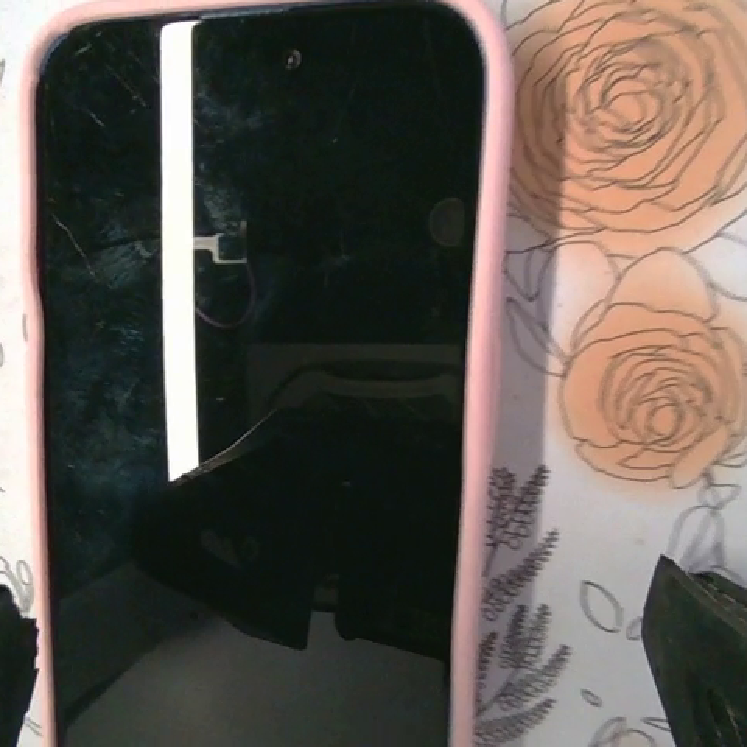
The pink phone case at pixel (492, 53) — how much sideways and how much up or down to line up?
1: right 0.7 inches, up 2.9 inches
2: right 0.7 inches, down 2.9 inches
1
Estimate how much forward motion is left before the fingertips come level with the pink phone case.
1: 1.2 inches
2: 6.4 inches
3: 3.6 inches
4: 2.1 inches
1
